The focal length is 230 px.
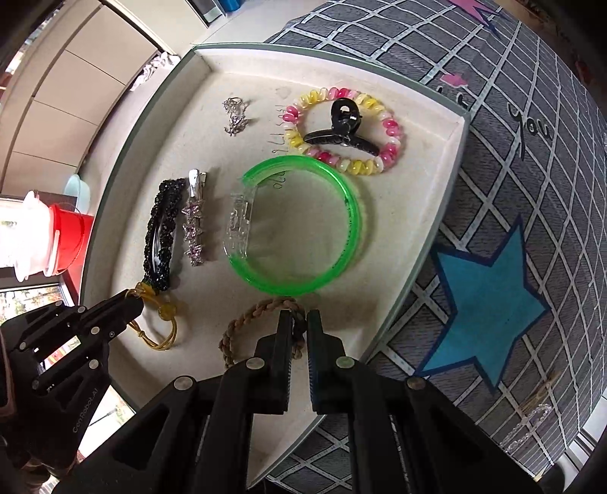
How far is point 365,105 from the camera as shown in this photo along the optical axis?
0.119 m

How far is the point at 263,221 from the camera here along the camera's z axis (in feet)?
0.449

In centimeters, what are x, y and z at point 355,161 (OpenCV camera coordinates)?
(3.3, -5.6, 12.3)

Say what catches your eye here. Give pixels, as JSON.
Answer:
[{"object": "braided brown hair tie", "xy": [242, 323]}, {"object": "green bangle", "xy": [299, 224]}, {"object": "silver chain", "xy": [235, 115]}, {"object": "pink-and-yellow coil tie", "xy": [347, 131]}]

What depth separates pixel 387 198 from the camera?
123 mm

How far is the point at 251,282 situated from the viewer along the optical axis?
0.131 metres

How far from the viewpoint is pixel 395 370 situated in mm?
129

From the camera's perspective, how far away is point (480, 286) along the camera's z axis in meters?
0.117

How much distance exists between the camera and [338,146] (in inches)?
4.96

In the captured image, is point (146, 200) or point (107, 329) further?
point (146, 200)

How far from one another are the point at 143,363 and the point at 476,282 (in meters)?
0.271

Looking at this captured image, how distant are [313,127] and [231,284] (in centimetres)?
11.1

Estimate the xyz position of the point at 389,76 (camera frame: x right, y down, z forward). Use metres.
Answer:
(0.052, -0.103, 0.094)

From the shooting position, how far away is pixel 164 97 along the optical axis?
0.131 m

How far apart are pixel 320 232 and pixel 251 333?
2.88 inches

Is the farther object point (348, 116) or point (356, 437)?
point (348, 116)

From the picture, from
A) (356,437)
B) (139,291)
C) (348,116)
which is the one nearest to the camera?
(356,437)

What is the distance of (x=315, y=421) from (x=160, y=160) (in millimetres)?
216
